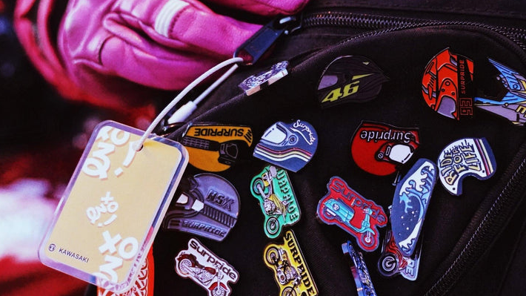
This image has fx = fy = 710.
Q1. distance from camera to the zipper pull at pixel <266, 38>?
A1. around 31.5 cm

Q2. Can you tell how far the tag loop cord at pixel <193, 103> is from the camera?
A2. around 30.4 cm

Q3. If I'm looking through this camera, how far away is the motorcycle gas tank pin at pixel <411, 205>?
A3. around 29.0 cm

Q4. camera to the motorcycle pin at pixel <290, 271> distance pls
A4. around 28.4 cm

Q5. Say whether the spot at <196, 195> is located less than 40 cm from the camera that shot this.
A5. yes

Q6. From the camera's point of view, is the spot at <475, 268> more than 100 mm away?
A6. yes

